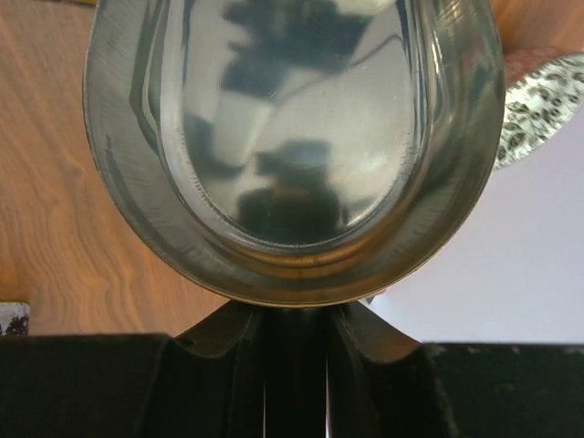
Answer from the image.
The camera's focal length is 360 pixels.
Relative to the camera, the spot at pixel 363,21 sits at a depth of 10.5 centimeters.
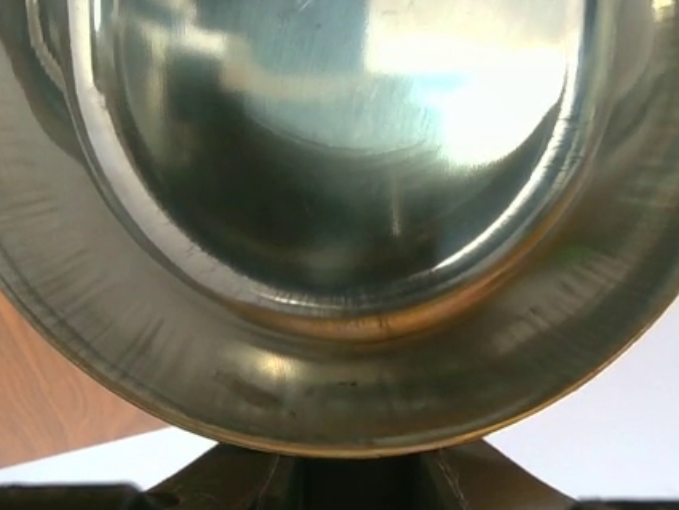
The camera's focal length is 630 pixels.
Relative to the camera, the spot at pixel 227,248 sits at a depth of 11.2 centimeters.
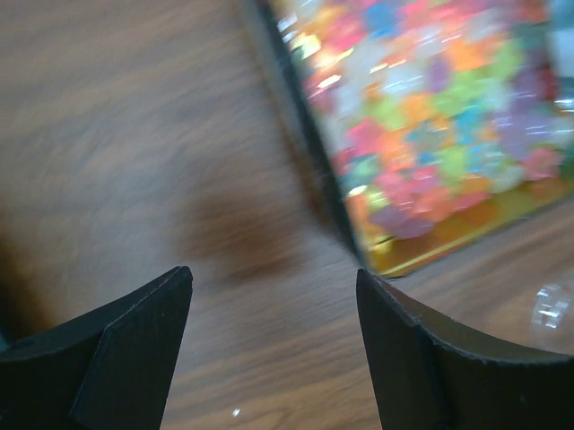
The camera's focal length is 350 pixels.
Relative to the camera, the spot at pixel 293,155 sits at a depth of 19.8 centimeters.
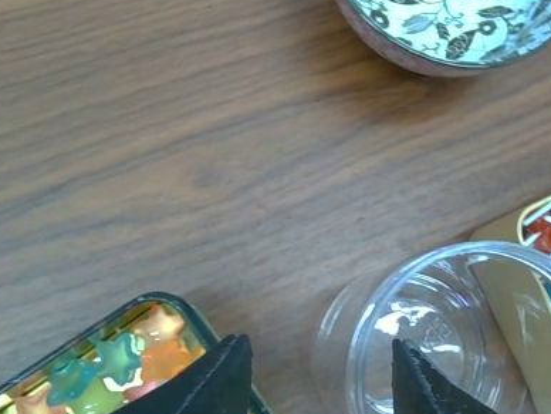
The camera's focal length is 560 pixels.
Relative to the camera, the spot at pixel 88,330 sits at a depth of 19.7 centimeters.
